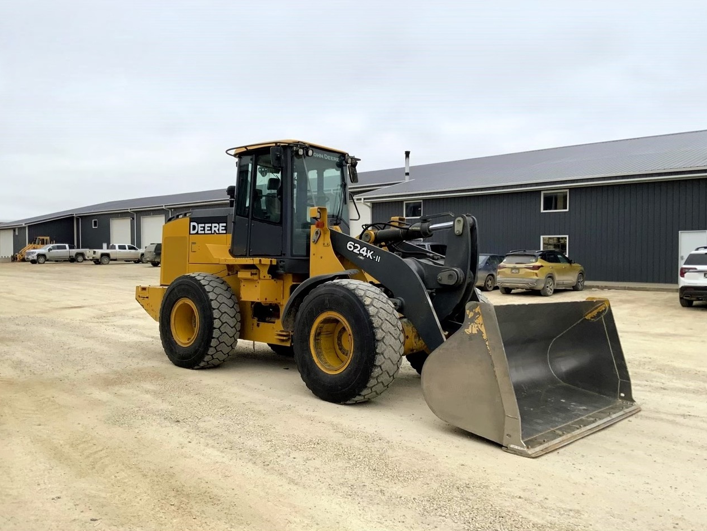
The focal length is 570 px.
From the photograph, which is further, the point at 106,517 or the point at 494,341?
the point at 494,341

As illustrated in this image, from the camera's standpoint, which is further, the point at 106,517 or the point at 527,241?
the point at 527,241

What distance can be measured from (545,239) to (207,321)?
19.1 meters

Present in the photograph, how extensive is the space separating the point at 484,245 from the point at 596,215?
16.3 feet

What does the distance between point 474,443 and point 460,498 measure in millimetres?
1048

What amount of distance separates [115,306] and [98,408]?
1008 centimetres

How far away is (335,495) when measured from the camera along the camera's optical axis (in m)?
3.70

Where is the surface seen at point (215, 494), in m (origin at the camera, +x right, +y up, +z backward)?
(-0.90, -1.48, -3.71)

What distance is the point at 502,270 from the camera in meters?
18.9

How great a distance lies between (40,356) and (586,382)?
7.29m

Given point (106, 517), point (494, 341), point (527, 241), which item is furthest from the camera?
point (527, 241)

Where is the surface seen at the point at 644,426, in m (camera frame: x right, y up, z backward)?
(2.64, -1.46, -5.18)

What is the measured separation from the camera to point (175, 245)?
8.40 metres

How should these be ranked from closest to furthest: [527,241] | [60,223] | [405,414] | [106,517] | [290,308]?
[106,517], [405,414], [290,308], [527,241], [60,223]

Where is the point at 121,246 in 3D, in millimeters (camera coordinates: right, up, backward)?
(-17439, 1421, -43054)

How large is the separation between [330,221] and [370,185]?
1096 inches

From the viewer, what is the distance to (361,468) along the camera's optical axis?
13.6 feet

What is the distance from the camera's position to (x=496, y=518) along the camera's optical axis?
3.40 meters

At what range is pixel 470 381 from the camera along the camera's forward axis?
466 centimetres

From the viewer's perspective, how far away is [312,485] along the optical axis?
386 cm

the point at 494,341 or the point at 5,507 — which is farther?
the point at 494,341

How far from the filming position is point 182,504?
11.7ft

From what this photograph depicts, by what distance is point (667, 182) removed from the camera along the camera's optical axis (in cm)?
2022
